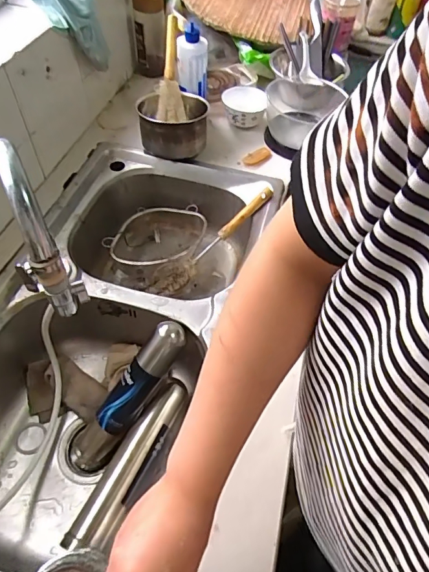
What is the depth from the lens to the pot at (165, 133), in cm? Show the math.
Opposite edges: (136, 110), (208, 110)
Actual size across the view ~ 15.3 cm
Size in the image = 208 - 136 = 72 px
Focal length ~ 420 px
Depth = focal length * actual size / size in the image = 420 * 15.3 / 72 = 89.2 cm
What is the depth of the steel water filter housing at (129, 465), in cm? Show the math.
Opposite edges: (177, 383), (75, 551)
Actual size across the view ~ 30.4 cm
Size in the image = sqrt((177 - 75)**2 + (551 - 383)**2) = 197 px
Depth = focal length * actual size / size in the image = 420 * 30.4 / 197 = 64.8 cm
